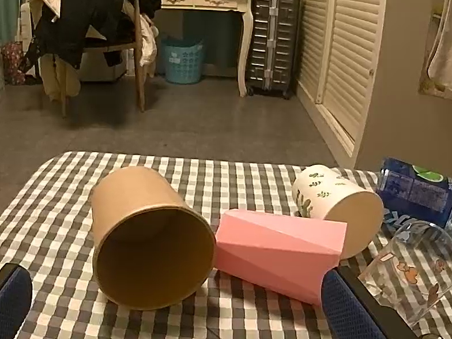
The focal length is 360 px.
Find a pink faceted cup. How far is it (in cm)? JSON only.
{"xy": [275, 251], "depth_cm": 23.9}
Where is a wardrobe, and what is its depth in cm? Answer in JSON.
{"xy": [362, 3], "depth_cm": 128.2}
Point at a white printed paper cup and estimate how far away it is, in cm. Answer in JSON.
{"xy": [339, 199], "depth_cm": 27.1}
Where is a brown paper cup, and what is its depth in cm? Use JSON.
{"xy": [149, 234], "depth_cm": 30.7}
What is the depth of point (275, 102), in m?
2.26
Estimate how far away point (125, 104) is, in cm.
215.5
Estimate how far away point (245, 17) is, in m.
2.10
